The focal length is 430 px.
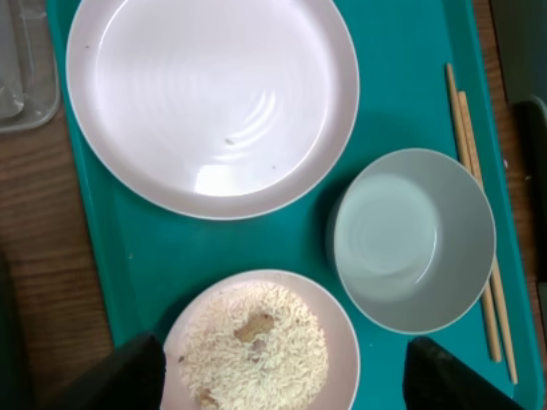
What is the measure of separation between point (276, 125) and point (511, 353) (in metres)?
0.261

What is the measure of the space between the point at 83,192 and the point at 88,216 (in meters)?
0.015

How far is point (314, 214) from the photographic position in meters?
0.308

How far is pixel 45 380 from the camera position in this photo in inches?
10.52

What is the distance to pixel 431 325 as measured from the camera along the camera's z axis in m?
0.282

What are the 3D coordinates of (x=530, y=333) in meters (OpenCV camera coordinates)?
(0.204, 0.102, 0.336)

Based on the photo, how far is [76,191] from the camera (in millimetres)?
274

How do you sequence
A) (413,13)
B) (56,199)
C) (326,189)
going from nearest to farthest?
(56,199)
(326,189)
(413,13)

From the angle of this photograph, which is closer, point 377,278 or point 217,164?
point 217,164

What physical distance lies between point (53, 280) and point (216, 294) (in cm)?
10.0

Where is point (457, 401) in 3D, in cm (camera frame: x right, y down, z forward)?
(2.9, 3.1, 6.8)

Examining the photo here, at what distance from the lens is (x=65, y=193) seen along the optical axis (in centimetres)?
27.3

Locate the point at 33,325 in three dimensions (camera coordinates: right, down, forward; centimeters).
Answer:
(-14.6, 7.3, 26.6)

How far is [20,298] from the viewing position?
26.5 centimetres

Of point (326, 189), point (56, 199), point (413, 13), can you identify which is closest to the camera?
point (56, 199)

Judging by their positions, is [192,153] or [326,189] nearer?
[192,153]

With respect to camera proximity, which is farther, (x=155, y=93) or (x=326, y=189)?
(x=326, y=189)

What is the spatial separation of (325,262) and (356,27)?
0.177 meters

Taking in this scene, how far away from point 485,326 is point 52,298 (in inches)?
12.44

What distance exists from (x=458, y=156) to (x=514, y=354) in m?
0.167

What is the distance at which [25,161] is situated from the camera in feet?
0.878

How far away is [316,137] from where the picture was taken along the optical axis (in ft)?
0.998

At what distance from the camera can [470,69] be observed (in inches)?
13.14
